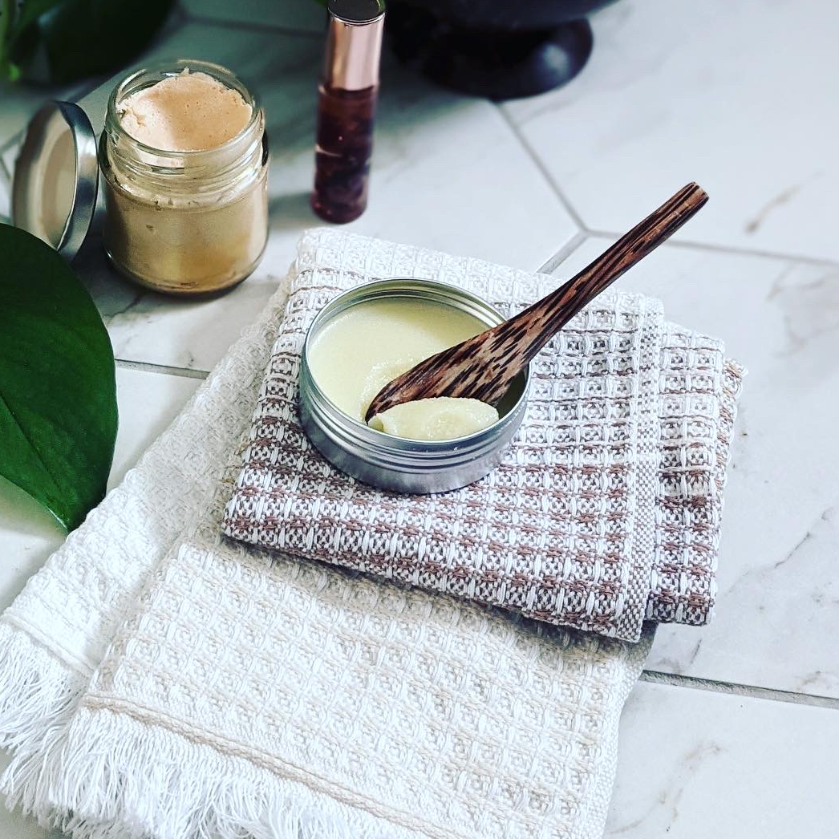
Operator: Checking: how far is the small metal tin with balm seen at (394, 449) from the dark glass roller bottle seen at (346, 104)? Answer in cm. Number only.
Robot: 15.8
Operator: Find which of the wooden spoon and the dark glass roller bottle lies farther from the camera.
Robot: dark glass roller bottle
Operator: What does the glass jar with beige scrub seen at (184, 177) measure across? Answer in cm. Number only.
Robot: 5.6
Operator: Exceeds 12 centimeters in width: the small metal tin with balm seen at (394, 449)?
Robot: no
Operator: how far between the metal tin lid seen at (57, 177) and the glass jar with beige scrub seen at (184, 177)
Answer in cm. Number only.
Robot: 6.4
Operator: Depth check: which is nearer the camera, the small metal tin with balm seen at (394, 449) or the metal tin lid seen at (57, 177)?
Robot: small metal tin with balm
